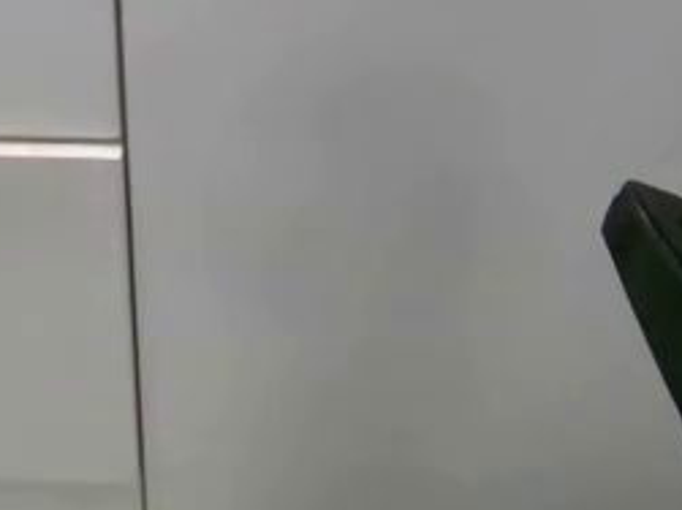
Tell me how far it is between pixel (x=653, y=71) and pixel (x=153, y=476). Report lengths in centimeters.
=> approximately 30.9 cm
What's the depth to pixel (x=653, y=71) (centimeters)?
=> approximately 35.1 cm
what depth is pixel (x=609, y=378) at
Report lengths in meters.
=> approximately 0.454 m
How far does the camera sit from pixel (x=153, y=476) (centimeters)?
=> approximately 47.0 cm
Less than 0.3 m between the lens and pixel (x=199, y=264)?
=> no
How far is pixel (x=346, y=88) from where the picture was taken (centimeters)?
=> approximately 33.9 cm
